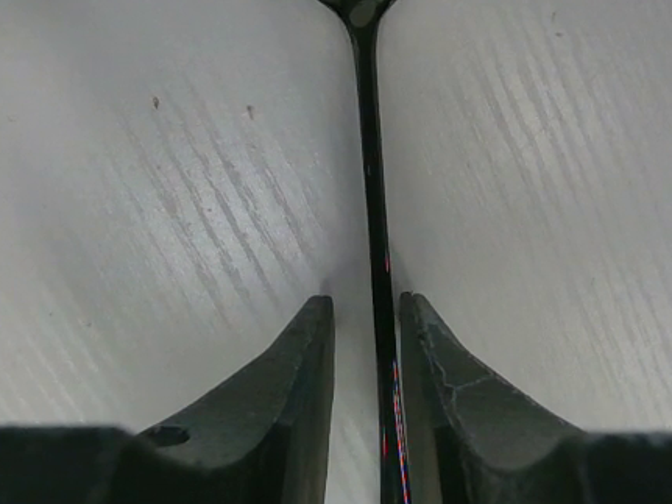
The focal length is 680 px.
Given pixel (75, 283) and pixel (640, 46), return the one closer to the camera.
pixel (640, 46)
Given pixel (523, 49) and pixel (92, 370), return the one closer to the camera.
pixel (523, 49)
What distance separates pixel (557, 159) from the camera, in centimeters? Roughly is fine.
14
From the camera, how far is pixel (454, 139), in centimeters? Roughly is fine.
14
